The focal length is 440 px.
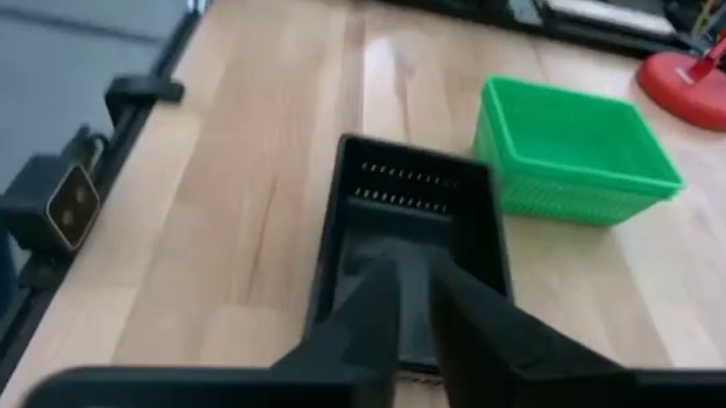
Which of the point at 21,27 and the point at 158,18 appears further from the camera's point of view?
the point at 158,18

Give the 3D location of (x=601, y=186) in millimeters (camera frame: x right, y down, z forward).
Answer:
(183, -14, 338)

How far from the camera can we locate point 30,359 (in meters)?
0.24

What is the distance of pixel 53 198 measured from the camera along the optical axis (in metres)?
0.25

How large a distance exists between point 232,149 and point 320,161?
7.2cm

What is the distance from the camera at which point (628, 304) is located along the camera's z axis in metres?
0.34

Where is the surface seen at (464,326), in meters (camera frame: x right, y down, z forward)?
(0.018, 0.021, 0.077)

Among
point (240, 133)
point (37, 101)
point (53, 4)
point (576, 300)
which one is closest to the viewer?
point (576, 300)

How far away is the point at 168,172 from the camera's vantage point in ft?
1.10

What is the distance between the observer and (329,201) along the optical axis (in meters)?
0.27

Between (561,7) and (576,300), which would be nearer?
(576,300)

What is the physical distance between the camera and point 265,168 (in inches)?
14.09

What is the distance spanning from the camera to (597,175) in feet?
1.08

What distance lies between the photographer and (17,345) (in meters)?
0.24

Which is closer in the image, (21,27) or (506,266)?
(506,266)

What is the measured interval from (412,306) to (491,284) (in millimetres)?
60

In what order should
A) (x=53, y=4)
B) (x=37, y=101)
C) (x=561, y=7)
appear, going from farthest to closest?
(x=53, y=4), (x=37, y=101), (x=561, y=7)

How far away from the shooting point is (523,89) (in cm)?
39.8

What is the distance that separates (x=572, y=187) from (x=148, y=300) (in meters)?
0.31

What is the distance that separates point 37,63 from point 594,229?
73.60 inches

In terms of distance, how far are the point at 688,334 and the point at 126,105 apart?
48.6 cm

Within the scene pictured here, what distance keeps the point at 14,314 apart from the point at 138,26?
191.6 cm

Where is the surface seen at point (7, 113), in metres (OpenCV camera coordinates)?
(-1.115, -0.283, 1.393)
